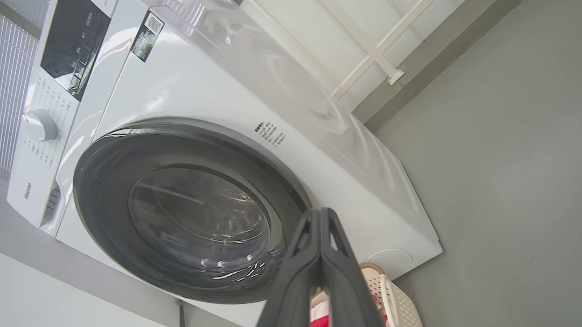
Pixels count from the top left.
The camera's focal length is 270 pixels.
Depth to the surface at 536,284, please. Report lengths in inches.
15.1 inches
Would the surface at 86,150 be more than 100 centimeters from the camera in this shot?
no
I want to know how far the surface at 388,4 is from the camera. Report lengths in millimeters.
1226 millimeters
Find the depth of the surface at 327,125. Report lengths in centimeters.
57.1 centimeters
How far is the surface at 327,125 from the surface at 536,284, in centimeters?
47.6 centimeters
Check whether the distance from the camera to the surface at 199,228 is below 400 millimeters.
no
